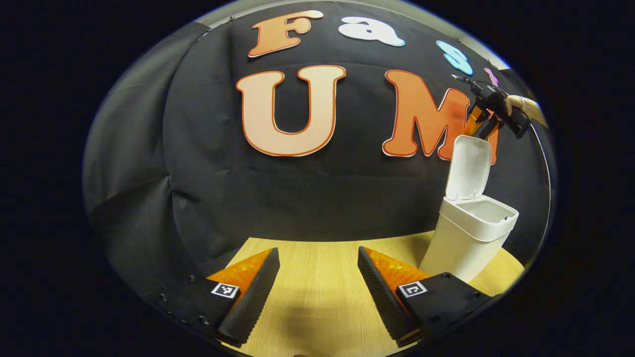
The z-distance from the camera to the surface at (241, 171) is 50 centimeters.
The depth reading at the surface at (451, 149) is 40 centimeters.
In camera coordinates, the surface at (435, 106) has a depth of 34 centimeters.
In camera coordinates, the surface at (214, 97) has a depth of 37 centimeters.
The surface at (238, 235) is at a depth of 57 centimeters.
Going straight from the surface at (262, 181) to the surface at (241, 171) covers 8 centimeters.
